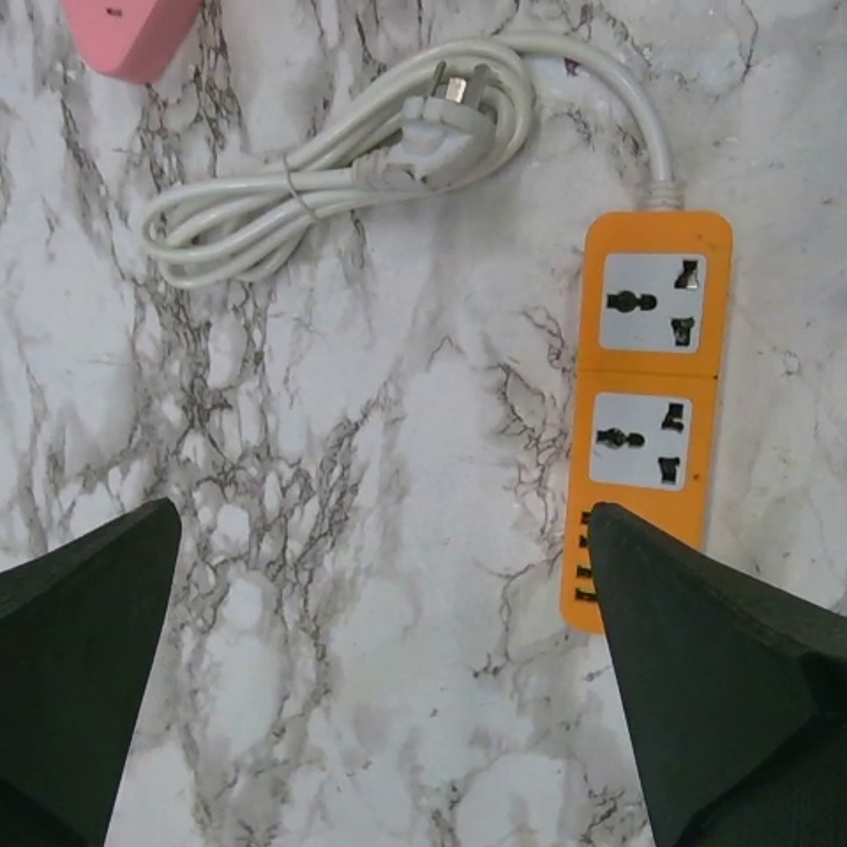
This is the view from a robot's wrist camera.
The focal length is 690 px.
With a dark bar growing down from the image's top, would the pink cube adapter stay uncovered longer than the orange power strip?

no

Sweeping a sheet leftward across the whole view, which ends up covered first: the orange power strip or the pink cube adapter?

the orange power strip

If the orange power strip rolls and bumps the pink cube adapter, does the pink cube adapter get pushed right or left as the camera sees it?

left

